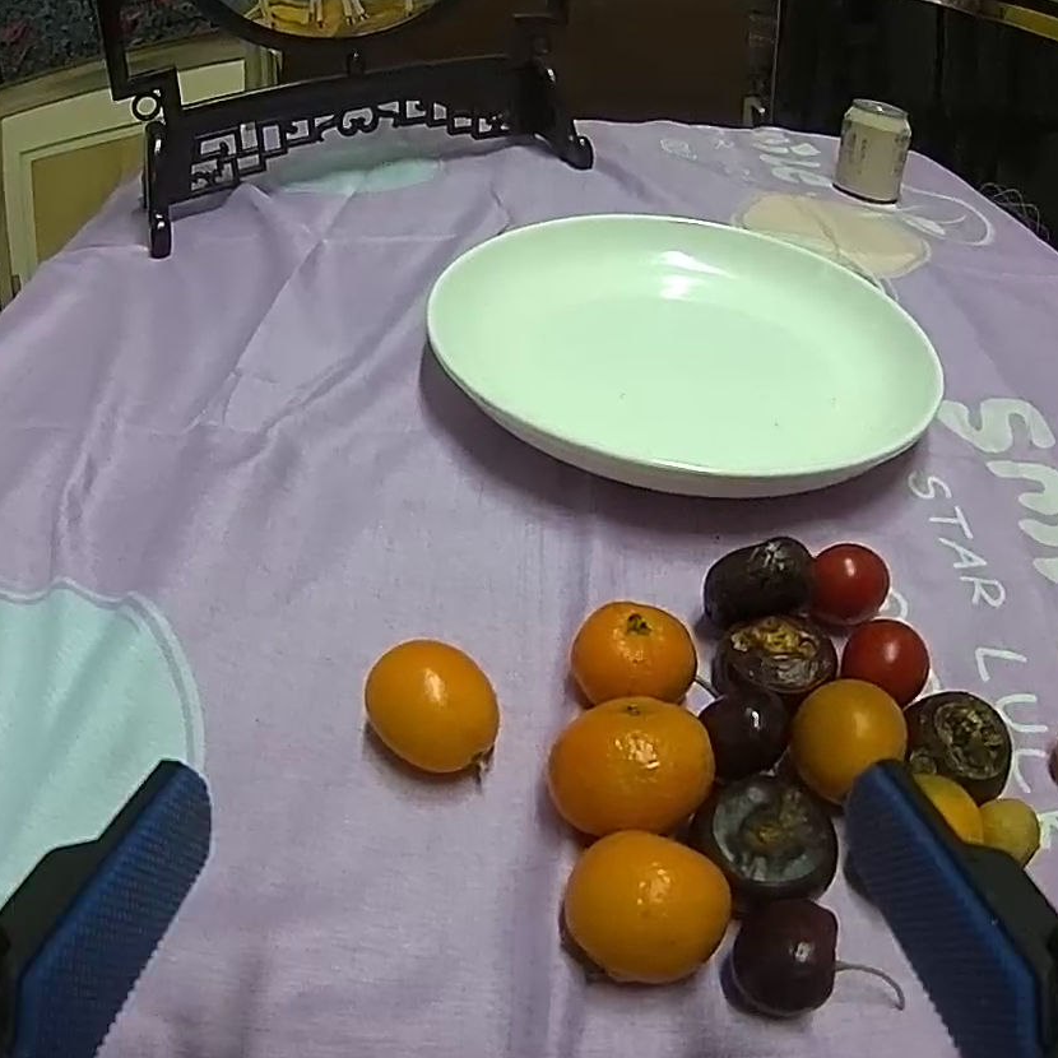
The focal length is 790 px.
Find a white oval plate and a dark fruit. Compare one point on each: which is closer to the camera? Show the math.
White oval plate: pixel (655, 351), depth ~ 39.0 cm
Dark fruit: pixel (762, 580), depth ~ 24.6 cm
Comparison: 24.6 < 39.0
Closer: dark fruit
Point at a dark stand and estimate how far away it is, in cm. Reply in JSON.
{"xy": [203, 149], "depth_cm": 55.6}
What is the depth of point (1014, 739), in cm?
22.9
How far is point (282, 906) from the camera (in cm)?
18.7
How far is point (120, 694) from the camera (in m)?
0.229
